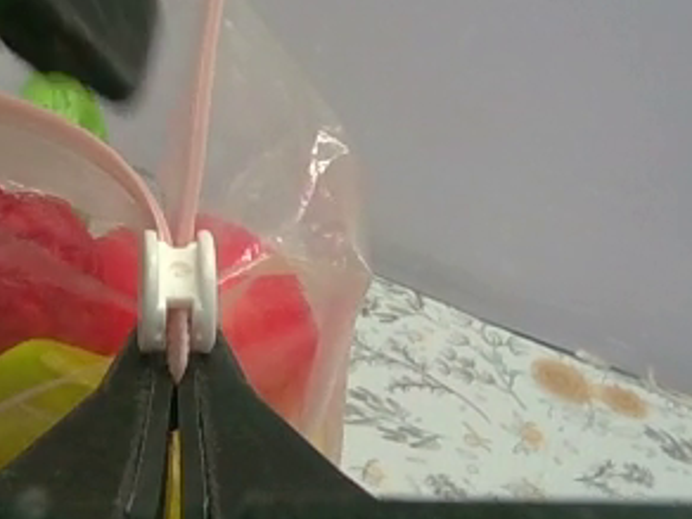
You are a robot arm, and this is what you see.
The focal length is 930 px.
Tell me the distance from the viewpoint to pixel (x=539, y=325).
About 68.8 cm.
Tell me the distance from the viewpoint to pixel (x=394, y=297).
About 65.5 cm.
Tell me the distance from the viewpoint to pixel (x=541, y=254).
About 66.4 cm.
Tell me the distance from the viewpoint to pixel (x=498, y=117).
About 62.7 cm.
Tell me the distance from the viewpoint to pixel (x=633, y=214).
About 63.5 cm.
